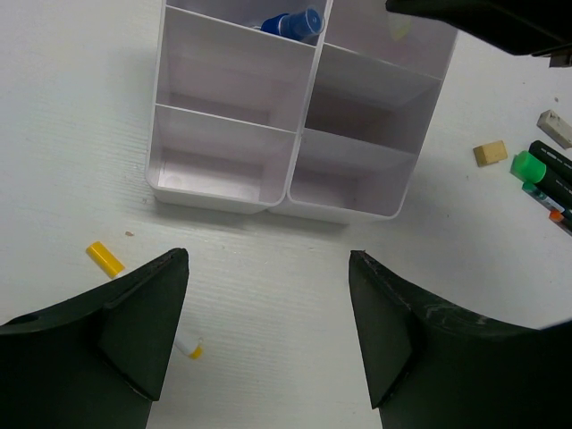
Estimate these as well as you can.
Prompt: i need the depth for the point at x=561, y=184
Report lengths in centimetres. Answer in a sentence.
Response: The point at x=561, y=184 sits 41.0 centimetres from the camera.

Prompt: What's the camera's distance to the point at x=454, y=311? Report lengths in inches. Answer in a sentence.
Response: The point at x=454, y=311 is at a depth of 3.2 inches.

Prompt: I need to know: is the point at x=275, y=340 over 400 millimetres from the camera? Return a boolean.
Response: false

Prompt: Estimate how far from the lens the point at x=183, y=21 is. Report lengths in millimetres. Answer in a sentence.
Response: Looking through the camera, the point at x=183, y=21 is about 207 millimetres away.

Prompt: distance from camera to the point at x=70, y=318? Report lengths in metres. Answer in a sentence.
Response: The camera is separated from the point at x=70, y=318 by 0.074 metres.

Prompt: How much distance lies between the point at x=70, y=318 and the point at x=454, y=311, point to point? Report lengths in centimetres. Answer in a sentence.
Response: The distance from the point at x=70, y=318 to the point at x=454, y=311 is 8.6 centimetres.

